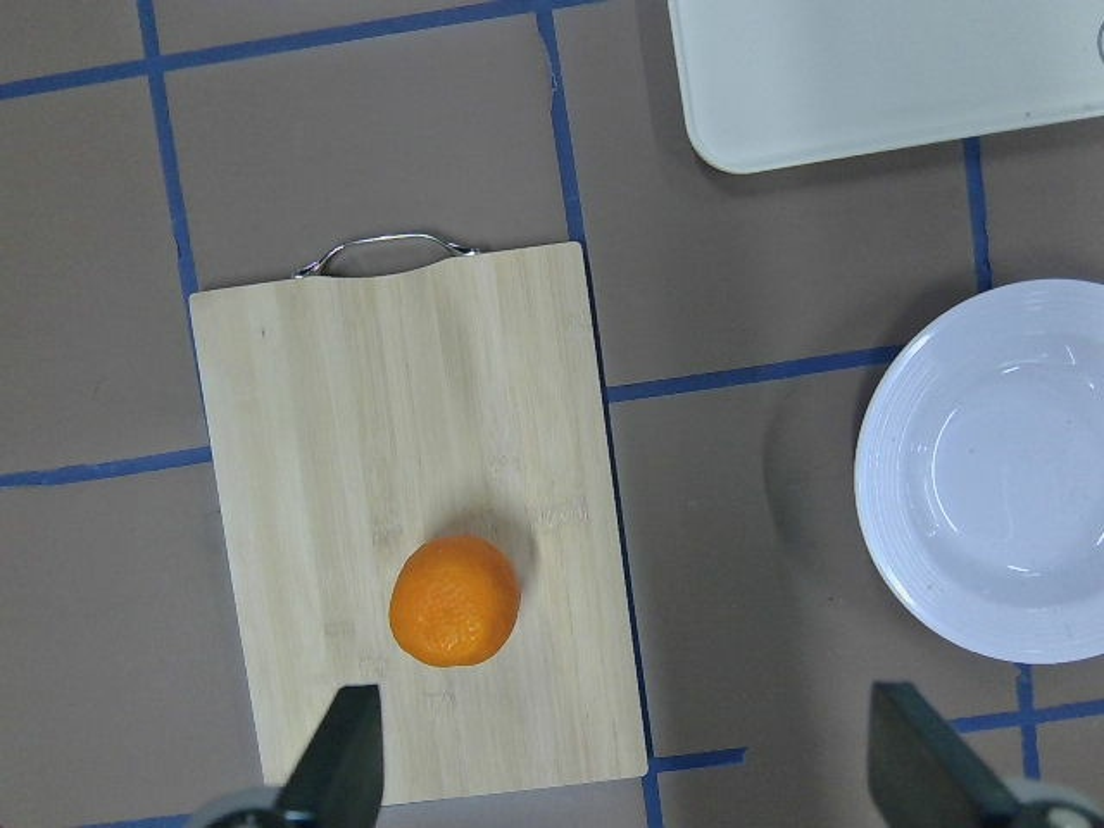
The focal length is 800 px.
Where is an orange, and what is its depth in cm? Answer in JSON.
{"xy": [454, 597], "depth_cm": 42.1}
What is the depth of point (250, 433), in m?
0.488
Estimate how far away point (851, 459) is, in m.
0.494
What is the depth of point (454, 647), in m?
0.421
